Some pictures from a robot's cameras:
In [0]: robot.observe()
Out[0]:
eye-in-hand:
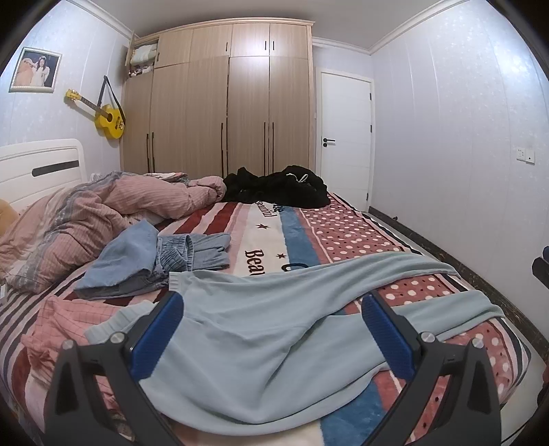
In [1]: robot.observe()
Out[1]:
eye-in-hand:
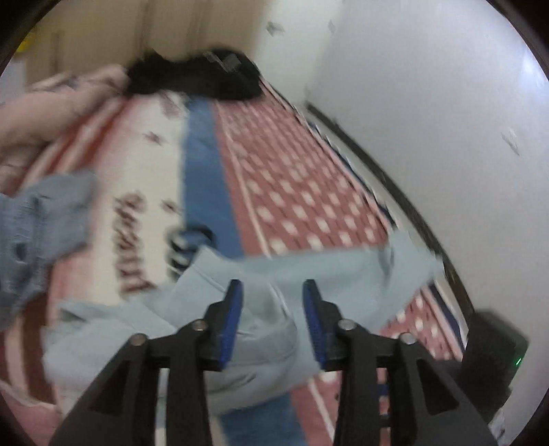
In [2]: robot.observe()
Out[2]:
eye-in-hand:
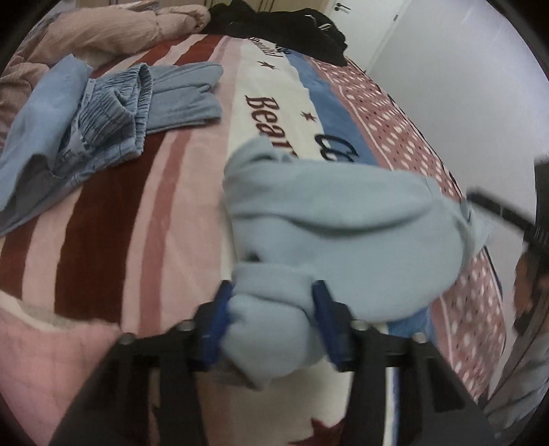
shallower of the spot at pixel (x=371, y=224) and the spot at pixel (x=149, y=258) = the spot at pixel (x=149, y=258)
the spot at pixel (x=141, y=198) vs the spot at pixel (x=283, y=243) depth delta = 2.1 cm
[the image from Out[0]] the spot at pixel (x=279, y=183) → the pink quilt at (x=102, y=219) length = 82.1 cm
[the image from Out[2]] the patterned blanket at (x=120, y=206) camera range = 14.5 cm
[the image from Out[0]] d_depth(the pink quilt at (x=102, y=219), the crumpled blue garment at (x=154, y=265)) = 12.9 cm
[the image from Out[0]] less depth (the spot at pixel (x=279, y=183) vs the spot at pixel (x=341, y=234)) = the spot at pixel (x=341, y=234)
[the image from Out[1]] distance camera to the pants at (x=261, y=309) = 22.3 cm
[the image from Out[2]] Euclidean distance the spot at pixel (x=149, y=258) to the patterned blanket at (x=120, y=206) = 5.9 cm
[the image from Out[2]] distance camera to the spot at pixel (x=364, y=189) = 17.8 cm
